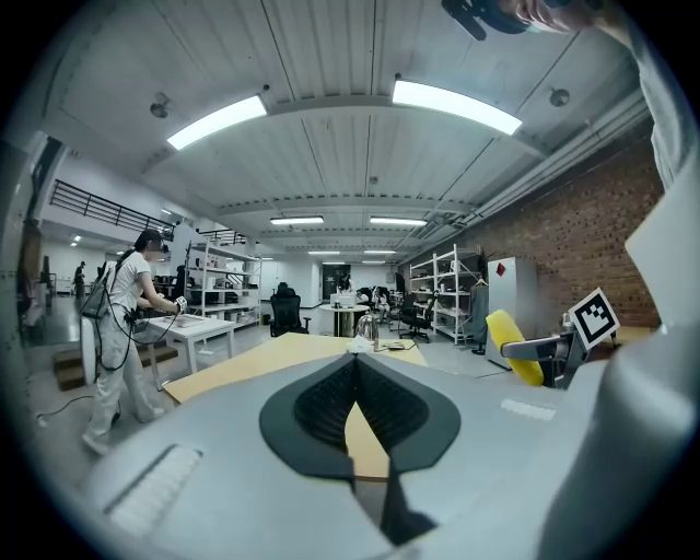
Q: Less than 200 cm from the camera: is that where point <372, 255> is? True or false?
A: false
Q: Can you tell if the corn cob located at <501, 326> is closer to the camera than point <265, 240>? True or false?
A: true
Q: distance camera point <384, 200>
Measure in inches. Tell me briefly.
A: The camera is separated from point <384, 200> by 113.4 in.
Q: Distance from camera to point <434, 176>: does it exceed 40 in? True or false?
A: true
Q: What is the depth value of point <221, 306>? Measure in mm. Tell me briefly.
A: The z-distance from the camera to point <221, 306> is 2888 mm.
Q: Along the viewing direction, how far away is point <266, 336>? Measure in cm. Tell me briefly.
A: Measured from the camera, point <266, 336> is 317.3 cm away.
